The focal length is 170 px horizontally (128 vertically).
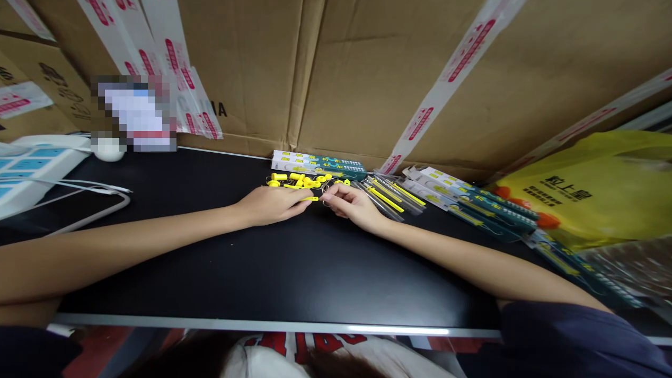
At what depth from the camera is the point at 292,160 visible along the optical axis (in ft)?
1.238

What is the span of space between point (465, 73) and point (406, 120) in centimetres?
10.6

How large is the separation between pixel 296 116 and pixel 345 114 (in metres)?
0.096

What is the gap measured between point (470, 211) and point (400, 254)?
0.221 metres

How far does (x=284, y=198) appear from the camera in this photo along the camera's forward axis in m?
0.241

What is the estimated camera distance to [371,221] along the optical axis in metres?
0.269

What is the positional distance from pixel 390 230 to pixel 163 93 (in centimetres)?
55.7

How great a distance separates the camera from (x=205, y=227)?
0.626 ft

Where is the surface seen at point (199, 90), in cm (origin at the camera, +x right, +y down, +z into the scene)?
(-24.4, -23.6, 27.5)

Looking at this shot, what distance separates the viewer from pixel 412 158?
1.553 ft

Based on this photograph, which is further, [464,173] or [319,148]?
[464,173]

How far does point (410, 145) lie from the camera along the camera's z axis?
441 millimetres

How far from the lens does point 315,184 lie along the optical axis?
366 millimetres

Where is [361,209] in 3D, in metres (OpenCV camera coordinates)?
(0.036, 0.040, 0.269)

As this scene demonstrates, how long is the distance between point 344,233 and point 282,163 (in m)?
0.233

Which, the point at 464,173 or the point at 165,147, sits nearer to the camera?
the point at 165,147

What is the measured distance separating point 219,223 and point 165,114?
1.163 ft

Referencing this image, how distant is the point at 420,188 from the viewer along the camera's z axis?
1.465 feet

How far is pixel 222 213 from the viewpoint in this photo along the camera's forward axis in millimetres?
209

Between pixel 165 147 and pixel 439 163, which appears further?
pixel 439 163

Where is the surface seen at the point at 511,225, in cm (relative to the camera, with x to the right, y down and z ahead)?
(31.6, 9.0, 38.9)
